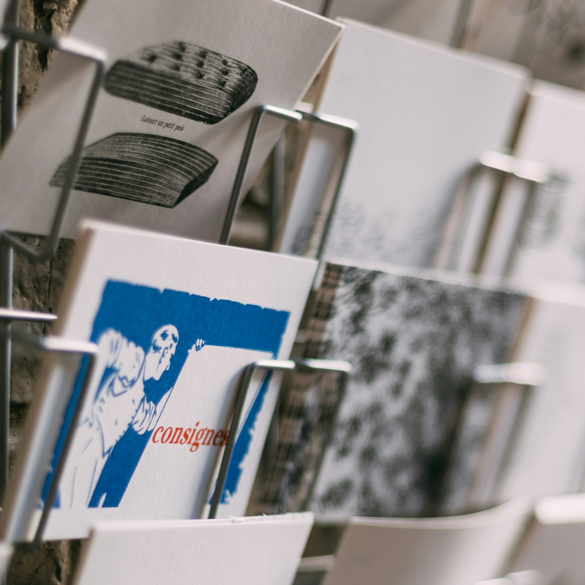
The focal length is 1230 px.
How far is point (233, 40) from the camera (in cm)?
45.7
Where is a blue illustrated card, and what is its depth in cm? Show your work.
Pixel: (162, 376)
Edge pixels: (78, 537), (227, 247)
Apparent size = sqrt((227 - 78)**2 + (537 - 247)**2) = 326 px
True size ~ 12.8 cm
Distance = focal length * true size / apparent size = 1230 * 12.8 / 326 = 48.3 cm
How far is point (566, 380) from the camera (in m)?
0.715
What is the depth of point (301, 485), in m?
0.579
